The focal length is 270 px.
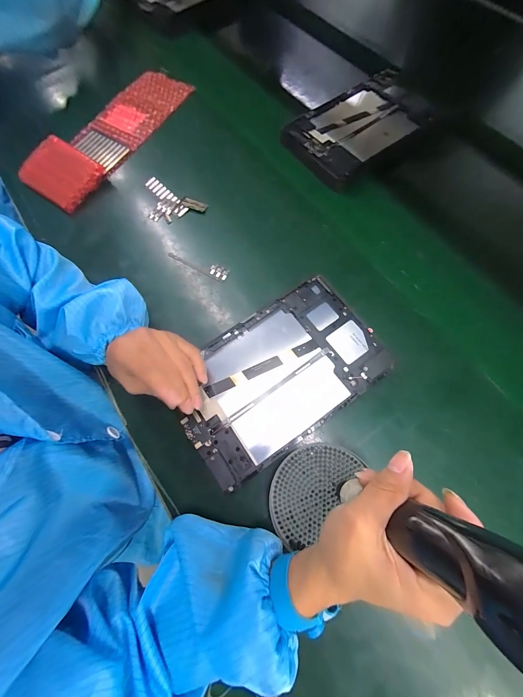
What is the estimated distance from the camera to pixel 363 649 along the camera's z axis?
10.54 inches

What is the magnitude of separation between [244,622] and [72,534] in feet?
0.615

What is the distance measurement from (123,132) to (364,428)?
24.94 inches

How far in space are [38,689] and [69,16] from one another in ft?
2.942

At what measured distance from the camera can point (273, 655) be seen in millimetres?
179

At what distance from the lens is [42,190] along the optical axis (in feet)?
1.458

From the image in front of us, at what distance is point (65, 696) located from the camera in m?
0.178

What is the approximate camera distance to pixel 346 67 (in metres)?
0.550

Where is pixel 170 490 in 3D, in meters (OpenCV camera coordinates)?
(-0.104, 0.162, 0.310)

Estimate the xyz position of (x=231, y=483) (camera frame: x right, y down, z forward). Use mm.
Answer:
(-31, 141, 284)

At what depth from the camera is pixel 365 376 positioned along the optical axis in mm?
310

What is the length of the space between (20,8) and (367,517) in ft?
2.932

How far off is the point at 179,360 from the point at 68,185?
1.285 feet

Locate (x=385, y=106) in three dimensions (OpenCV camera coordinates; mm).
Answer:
(209, -407, 458)

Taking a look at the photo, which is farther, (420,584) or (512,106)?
(512,106)

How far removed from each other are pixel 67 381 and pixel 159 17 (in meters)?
0.827

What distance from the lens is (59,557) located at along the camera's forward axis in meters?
0.242

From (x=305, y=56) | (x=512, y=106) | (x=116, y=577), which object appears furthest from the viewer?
(x=512, y=106)

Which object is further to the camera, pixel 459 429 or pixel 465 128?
pixel 465 128

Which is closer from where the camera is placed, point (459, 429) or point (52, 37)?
point (459, 429)

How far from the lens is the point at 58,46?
51.9 cm

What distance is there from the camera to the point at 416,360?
1.092 feet

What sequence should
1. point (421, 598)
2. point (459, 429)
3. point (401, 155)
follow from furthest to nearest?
point (401, 155) → point (459, 429) → point (421, 598)
